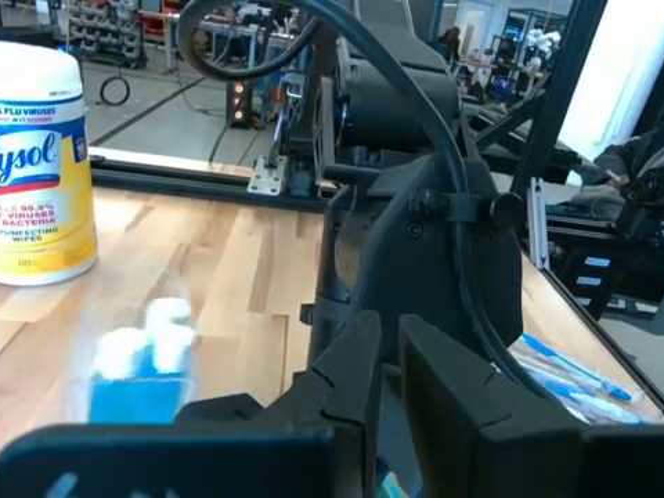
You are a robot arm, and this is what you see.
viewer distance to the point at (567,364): 17.6 in
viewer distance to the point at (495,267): 6.1 in
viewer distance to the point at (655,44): 132.7 in
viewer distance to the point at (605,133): 142.9 in
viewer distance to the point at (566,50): 24.4 in
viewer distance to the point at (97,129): 135.1 in
